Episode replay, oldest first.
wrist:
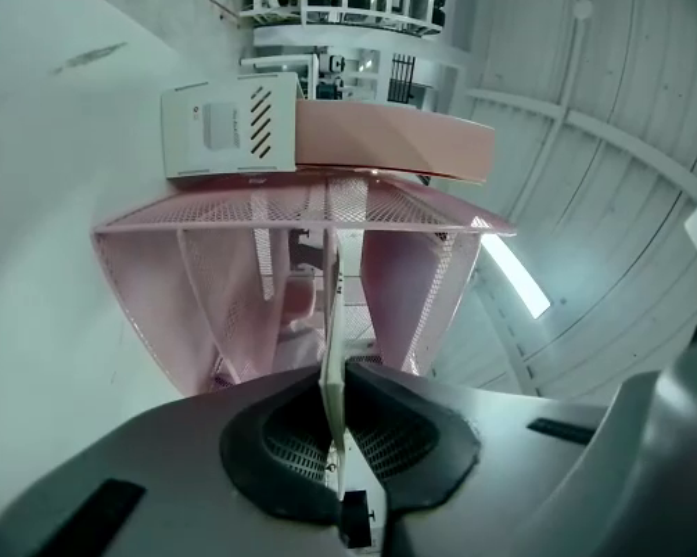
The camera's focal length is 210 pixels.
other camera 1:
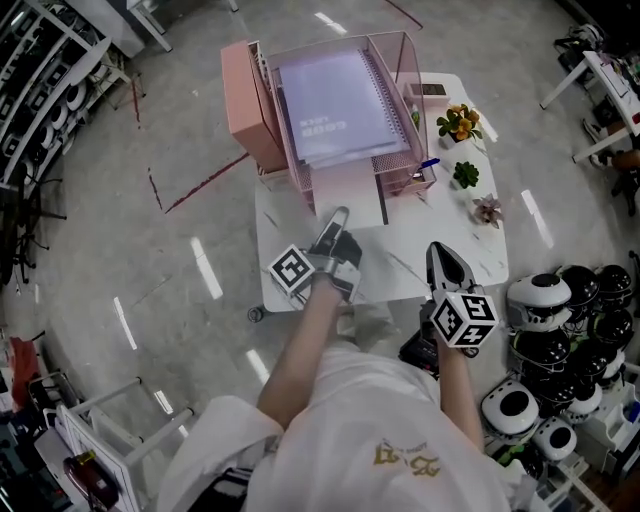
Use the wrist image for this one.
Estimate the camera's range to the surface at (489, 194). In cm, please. That's 222.0 centimeters.
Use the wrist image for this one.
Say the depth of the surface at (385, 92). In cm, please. Around 318.1 centimeters.
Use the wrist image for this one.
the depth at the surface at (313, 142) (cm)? 15.6 centimeters or so.
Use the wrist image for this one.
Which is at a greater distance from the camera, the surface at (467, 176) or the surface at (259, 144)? It would be the surface at (467, 176).
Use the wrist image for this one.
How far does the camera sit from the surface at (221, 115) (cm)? Its depth is about 12.5 centimeters.
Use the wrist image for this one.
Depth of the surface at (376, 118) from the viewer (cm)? Approximately 15.1 centimeters.
